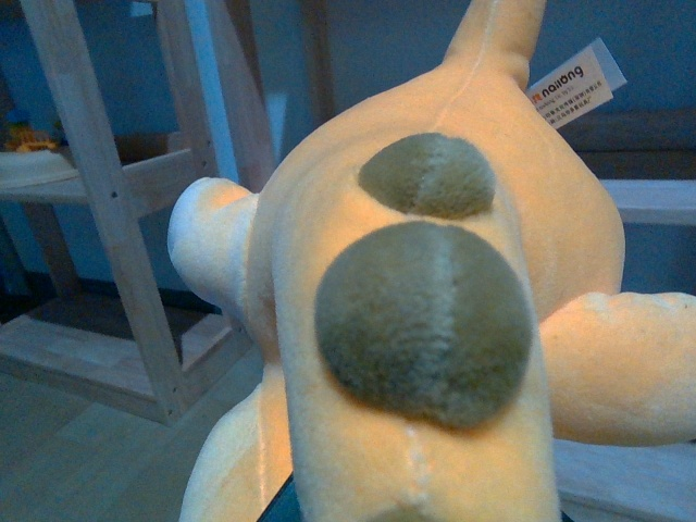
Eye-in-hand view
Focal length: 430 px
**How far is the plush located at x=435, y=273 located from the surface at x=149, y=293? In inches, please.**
Straight line: 31.2 in.

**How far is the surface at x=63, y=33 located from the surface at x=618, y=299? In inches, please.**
Straight line: 29.0 in.

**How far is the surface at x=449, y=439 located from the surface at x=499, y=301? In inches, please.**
Straight line: 0.7 in.

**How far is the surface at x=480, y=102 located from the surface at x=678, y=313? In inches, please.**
Straight line: 3.1 in.

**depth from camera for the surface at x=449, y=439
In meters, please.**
The camera is 0.052 m from the surface at x=449, y=439.

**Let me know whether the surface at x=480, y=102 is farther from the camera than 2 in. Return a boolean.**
True

